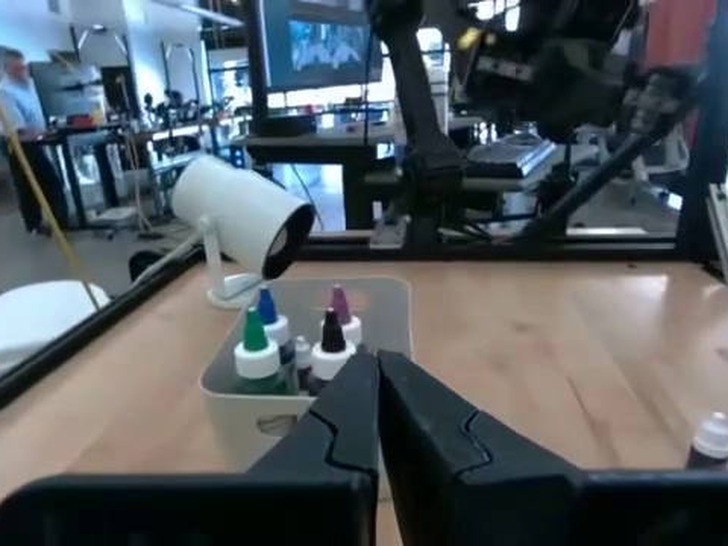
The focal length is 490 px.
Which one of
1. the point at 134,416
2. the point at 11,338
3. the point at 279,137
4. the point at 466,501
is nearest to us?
the point at 466,501

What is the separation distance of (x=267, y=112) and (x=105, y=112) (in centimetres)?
357.3

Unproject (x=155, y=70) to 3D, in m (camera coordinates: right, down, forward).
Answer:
(-1.949, -1.890, 4.442)

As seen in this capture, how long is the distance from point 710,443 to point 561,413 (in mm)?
101

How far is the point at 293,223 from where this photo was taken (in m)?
0.622

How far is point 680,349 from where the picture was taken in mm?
492

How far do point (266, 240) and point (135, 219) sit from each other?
166.49 inches

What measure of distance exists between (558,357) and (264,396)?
0.320m

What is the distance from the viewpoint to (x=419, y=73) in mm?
711

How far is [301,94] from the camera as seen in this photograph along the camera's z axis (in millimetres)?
1330

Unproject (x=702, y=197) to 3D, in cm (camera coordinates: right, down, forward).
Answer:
(44.4, -9.9, 68.0)

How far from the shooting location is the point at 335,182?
138.9 cm

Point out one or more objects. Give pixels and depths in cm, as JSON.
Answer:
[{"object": "tray bottles", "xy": [254, 348], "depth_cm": 28.5}]

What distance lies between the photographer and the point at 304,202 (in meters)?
0.593

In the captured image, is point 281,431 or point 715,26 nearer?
point 281,431

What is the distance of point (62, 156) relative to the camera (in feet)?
13.122

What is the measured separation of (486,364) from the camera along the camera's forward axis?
477 millimetres

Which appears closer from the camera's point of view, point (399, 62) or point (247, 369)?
point (247, 369)
